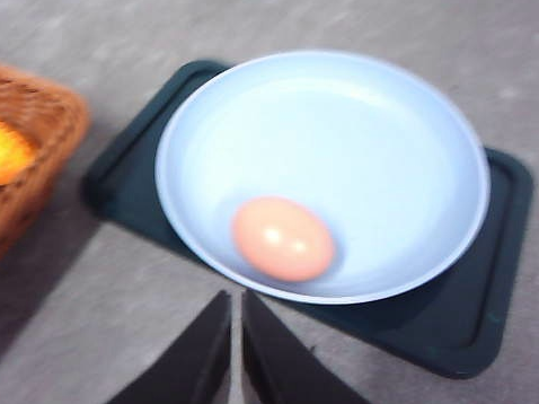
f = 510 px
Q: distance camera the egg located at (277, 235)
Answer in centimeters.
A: Around 26.6 centimetres.
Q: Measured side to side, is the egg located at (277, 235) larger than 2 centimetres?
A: Yes.
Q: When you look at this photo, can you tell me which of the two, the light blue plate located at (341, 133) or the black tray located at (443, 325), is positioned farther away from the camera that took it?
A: The light blue plate.
